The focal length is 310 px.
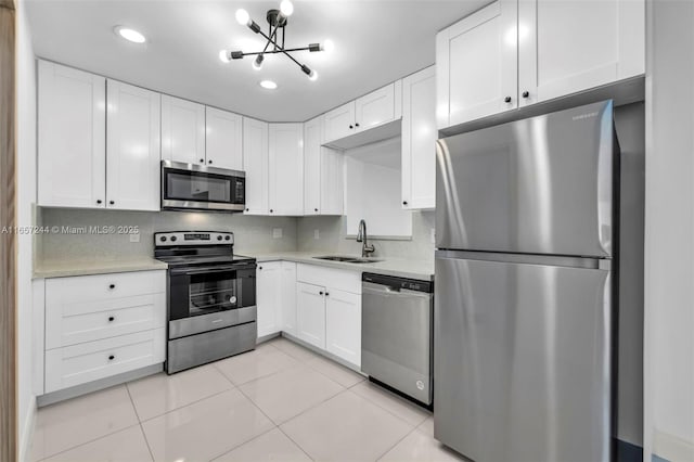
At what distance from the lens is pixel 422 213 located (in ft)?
9.00

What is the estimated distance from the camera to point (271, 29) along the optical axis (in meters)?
1.85

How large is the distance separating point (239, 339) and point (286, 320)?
0.51 metres

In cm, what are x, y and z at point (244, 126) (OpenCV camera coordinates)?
(-109, -111, 331)

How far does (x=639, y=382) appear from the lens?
58.8 inches

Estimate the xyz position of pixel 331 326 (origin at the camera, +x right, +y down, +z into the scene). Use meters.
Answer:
(-0.14, 0.84, 2.71)

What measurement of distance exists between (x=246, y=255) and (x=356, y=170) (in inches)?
60.2

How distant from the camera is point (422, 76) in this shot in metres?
2.33

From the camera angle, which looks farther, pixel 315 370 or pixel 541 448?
pixel 315 370

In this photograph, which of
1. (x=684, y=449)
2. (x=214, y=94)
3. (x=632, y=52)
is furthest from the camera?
(x=214, y=94)

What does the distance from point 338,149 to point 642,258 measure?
2677 millimetres

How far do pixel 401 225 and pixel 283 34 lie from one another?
5.95ft

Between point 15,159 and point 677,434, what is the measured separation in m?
3.35

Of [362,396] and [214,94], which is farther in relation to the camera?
[214,94]

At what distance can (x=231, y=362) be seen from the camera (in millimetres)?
2748

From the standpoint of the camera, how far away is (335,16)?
69.4 inches

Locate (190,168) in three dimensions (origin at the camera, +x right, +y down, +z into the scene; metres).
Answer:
(-1.43, -0.57, 2.84)

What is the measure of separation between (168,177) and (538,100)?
9.07ft

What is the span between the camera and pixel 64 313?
7.01 ft

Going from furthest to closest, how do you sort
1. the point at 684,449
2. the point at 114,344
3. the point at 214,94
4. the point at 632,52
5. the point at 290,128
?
1. the point at 290,128
2. the point at 214,94
3. the point at 114,344
4. the point at 684,449
5. the point at 632,52

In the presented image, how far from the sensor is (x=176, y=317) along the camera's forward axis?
256 centimetres

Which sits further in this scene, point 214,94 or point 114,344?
point 214,94

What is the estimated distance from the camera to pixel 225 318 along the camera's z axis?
283cm
